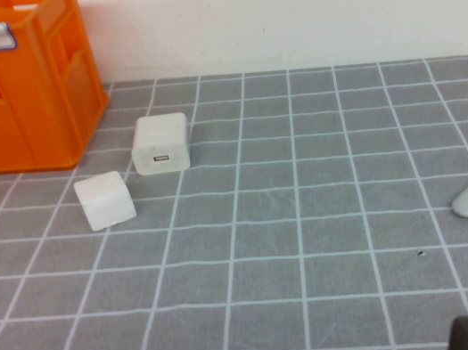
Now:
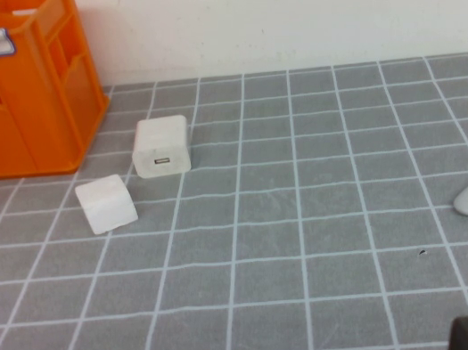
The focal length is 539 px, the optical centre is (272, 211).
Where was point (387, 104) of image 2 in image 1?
[386, 105]
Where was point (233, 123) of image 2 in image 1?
[232, 122]
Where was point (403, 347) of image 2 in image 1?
[400, 348]
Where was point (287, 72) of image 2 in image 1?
[287, 72]
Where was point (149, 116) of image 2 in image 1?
[148, 113]
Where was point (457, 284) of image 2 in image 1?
[455, 286]
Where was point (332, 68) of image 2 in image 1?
[333, 68]
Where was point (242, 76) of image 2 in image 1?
[243, 75]
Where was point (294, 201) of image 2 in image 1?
[293, 201]
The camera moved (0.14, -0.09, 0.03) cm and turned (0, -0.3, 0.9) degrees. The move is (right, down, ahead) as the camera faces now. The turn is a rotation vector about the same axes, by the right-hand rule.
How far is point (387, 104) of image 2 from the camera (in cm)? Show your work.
Same point in image 1: (386, 105)
Lens distortion: small
With the camera's turn undone = (386, 105) rotated by (0, 0.3, -0.9) degrees = (387, 103)
Parallax in y = 103 - 104 = -1 px, too small to triangulate
Estimated depth ~ 55.5 cm
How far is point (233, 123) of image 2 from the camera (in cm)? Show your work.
Same point in image 1: (232, 122)
Lens distortion: small
With the camera's turn undone = (232, 122) rotated by (0, 0.3, -0.9) degrees = (233, 123)
Parallax in x = 233 - 233 = 0 px, too small to triangulate
Estimated depth ~ 55.2 cm
